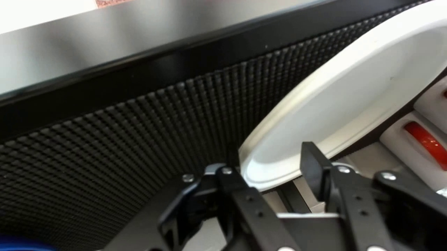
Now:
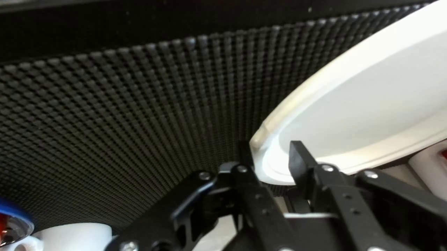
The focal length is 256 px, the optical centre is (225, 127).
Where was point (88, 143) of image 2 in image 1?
[103, 176]
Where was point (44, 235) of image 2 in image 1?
out of view
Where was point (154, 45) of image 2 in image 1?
[153, 93]
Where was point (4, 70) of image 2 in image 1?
[39, 133]
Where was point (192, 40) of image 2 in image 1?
[182, 84]
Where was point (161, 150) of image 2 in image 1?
[164, 170]
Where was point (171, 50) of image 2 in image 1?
[166, 94]
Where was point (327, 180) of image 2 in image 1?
on the gripper
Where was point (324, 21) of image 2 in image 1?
[278, 51]
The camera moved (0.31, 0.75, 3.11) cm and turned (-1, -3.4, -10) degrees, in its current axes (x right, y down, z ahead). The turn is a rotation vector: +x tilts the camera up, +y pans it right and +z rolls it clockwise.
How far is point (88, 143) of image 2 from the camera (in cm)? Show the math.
Same point in image 1: (103, 176)
Lens distortion: small
Without the rotation = (103, 176) rotated by (1, 3.4, 10) degrees = (115, 150)
Parallax in x = 115 − 88 = 27 px
Pixels from centre = 115 − 225 = -110 px
Depth = (focal length × move right − pixels from centre × move ahead) ÷ parallax = (256 × 0.31 − (-110) × 3.11) ÷ 27 = (79.36 − (-342.1)) ÷ 27 = 421.46 ÷ 27 = 15.6 cm
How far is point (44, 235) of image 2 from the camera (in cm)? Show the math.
Same point in image 1: out of view, so can't triangulate
Depth ≈ 27.2 cm
